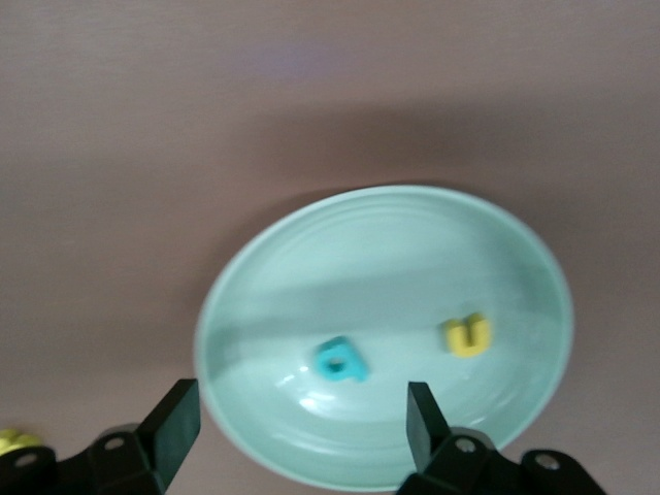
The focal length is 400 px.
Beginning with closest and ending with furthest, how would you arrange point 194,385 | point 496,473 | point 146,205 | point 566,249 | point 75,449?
point 496,473, point 194,385, point 146,205, point 566,249, point 75,449

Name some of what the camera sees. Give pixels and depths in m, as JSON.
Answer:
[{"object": "green plate", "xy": [269, 279], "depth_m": 0.208}]

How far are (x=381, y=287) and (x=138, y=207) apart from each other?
0.13 metres

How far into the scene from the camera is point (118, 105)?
0.592 ft

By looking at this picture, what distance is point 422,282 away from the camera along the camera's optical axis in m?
0.22

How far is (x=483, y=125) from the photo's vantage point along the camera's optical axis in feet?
0.63

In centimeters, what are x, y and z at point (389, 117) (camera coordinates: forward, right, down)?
(18.8, 2.7, -6.3)

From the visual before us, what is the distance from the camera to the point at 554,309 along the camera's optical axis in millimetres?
207

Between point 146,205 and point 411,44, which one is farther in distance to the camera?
point 146,205

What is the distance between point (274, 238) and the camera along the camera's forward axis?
18.5 centimetres

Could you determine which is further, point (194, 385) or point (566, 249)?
point (566, 249)

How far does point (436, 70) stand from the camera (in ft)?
0.60

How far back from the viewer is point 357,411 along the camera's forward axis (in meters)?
0.25

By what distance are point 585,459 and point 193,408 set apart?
11.47 inches

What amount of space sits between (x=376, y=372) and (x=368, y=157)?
129 mm

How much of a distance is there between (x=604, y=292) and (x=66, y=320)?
1.020ft

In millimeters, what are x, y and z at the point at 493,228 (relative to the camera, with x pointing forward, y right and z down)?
(191, 77, -10)

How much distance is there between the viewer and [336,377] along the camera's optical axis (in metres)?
0.23
